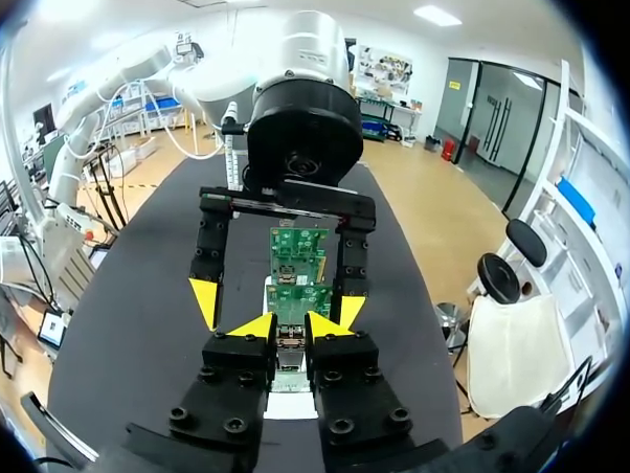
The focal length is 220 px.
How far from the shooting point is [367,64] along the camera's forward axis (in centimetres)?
287.5

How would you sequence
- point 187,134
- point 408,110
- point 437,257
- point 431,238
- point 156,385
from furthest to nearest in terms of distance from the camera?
point 408,110, point 187,134, point 431,238, point 437,257, point 156,385

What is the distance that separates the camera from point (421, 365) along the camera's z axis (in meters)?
0.264

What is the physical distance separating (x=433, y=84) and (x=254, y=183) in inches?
189.10

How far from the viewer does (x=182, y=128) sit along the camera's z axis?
10.879ft

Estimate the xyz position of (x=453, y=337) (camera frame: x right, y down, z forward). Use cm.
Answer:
(86.3, 61.5, 106.1)

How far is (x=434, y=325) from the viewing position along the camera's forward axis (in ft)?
1.039

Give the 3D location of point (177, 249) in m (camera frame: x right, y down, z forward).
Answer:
(-0.271, 0.026, 0.378)

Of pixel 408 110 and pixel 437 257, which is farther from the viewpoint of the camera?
pixel 408 110

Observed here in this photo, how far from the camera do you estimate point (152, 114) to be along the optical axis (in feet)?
10.095

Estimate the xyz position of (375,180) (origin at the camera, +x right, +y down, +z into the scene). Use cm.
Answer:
(19.7, -18.2, 68.9)

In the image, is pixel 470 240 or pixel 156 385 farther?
pixel 470 240

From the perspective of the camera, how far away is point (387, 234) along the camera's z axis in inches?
19.06

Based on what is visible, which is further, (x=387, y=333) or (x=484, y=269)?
(x=484, y=269)

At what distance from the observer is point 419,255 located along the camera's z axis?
156.8 centimetres

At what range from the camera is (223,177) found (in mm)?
594

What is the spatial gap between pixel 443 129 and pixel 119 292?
500.8cm

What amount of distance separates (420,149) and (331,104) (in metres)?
4.471

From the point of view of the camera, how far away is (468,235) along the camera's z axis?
185.3 centimetres

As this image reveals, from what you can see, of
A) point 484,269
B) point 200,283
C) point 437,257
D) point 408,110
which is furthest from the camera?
point 408,110

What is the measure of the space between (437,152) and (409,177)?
194.6 centimetres

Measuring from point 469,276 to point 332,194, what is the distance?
184.2 cm

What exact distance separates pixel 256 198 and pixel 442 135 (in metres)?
4.850
